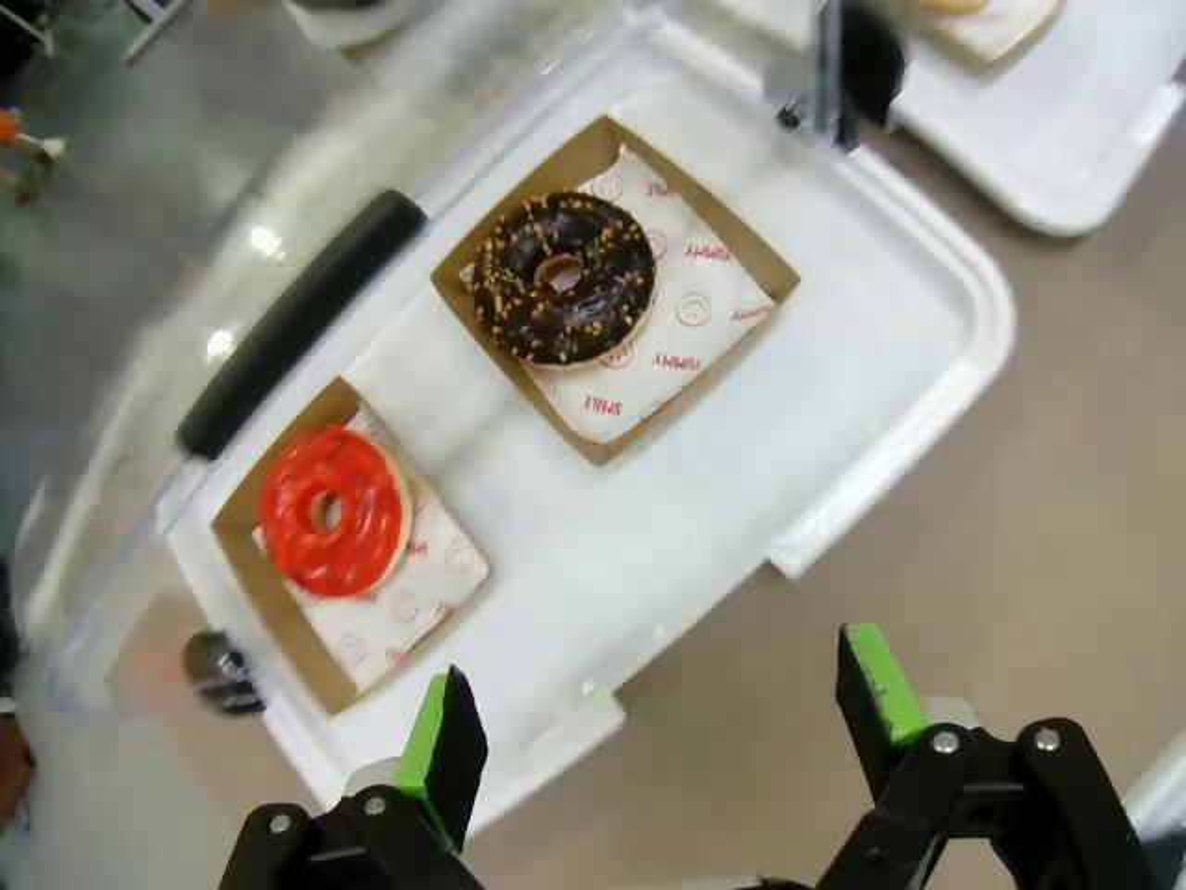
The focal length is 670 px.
breadth of the chocolate donut at <569, 236> = 9.0 centimetres
